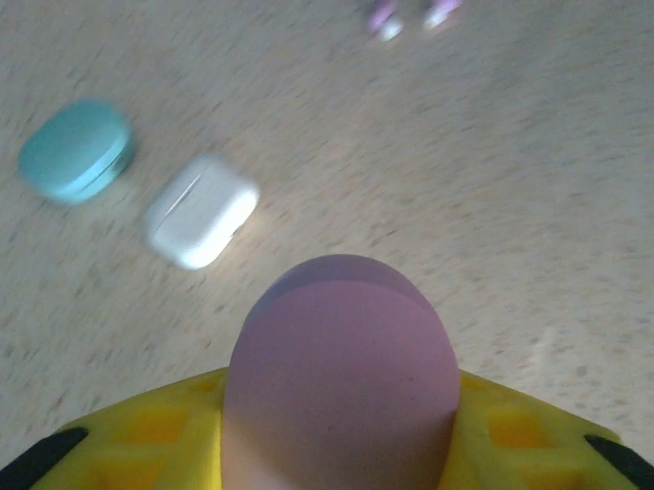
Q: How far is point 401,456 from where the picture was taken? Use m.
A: 0.06 metres
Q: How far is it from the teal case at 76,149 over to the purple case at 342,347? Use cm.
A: 21 centimetres
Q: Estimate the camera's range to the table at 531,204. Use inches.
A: 9 inches
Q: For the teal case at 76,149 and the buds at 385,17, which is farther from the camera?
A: the buds
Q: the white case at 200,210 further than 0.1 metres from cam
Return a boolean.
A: true
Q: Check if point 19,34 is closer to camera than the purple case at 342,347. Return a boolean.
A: false
